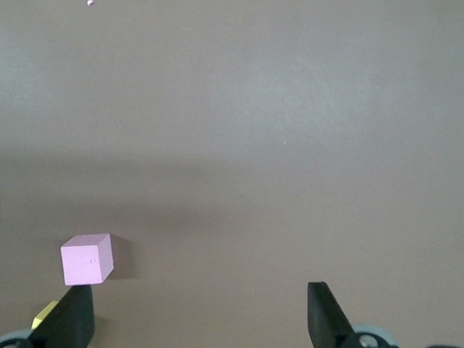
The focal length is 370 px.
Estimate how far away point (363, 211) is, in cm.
61.1
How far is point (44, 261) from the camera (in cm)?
63.5
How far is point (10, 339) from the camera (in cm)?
10.9
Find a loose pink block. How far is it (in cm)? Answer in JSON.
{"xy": [87, 259], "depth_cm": 56.8}
